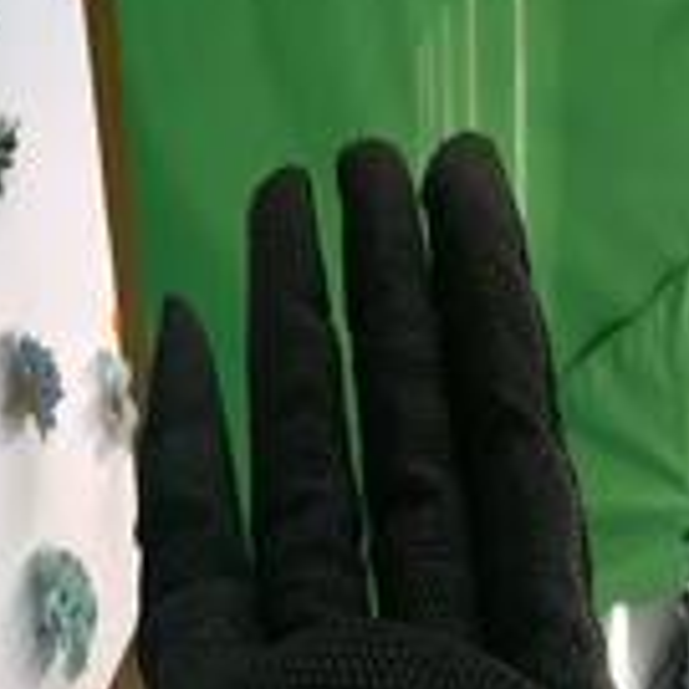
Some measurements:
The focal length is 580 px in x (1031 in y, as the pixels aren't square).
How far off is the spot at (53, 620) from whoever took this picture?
It's 34.1 cm away.
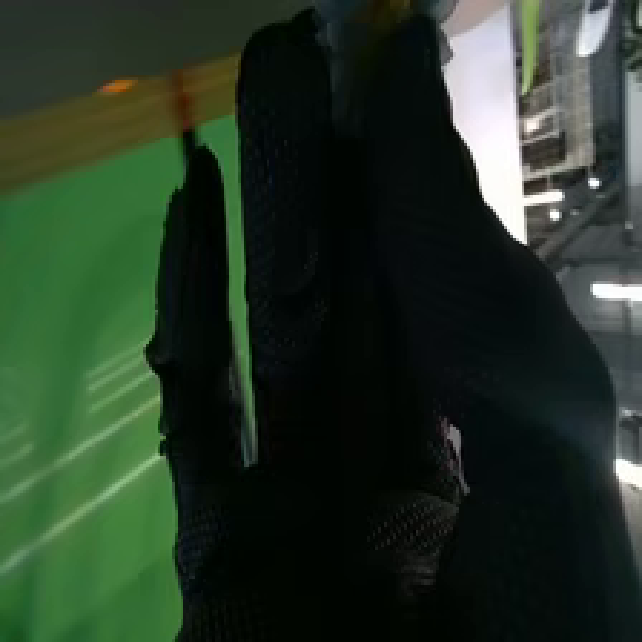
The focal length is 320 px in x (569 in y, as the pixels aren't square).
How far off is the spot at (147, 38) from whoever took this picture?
It's 20.2 cm away.
